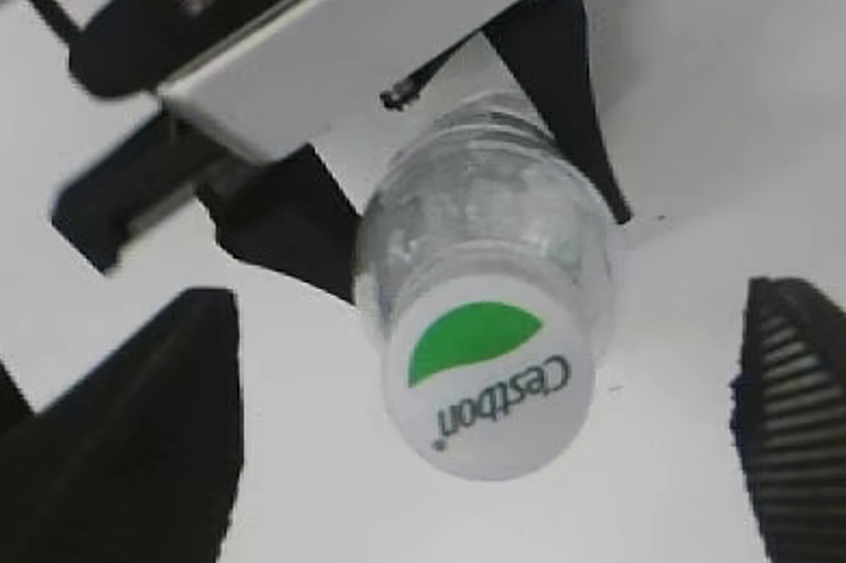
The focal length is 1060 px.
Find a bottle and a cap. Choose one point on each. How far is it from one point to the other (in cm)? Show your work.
Bottle: pixel (486, 268), depth ≈ 15.4 cm
Cap: pixel (490, 359), depth ≈ 14.9 cm
Offset across the image ≈ 1.2 cm
Depth offset = 15.4 − 14.9 = 0.5 cm
Straight-line distance = √(offset across the image² + depth offset²) = √(1.2² + 0.5²) = 1.3 cm
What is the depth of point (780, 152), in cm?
32.1
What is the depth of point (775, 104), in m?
0.320
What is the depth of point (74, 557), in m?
0.076
